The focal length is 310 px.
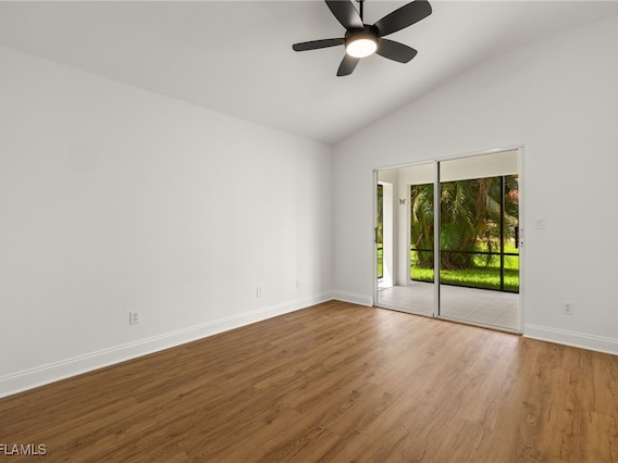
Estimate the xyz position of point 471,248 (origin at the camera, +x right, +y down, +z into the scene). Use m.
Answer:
(2.45, 0.26, 4.51)

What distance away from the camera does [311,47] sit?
2443 mm

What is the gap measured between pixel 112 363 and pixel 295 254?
8.52ft

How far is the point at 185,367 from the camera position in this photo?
2.85m

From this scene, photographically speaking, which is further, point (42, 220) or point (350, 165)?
point (350, 165)

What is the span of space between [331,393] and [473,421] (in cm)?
98

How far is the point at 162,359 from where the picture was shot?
305 centimetres

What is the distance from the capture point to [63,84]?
269 cm

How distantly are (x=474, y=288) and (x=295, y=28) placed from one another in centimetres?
488

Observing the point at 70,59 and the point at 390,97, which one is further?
the point at 390,97

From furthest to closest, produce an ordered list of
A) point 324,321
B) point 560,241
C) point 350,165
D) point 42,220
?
point 350,165 → point 324,321 → point 560,241 → point 42,220

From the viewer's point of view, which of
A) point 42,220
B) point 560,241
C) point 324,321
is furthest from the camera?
point 324,321

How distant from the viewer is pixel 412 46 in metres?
3.24

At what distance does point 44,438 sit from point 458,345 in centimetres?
348

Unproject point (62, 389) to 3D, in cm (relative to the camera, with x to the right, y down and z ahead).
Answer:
(-196, 126, 251)

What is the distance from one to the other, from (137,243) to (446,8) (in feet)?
12.3

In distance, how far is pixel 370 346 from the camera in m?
3.24

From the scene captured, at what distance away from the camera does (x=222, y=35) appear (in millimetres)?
2699

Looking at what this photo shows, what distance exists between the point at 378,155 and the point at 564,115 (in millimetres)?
2286

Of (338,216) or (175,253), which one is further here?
(338,216)

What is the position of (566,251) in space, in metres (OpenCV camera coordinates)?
(2.79, 0.22, 3.21)

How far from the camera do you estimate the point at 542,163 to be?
335cm

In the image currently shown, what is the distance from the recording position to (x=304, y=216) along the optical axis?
489 cm
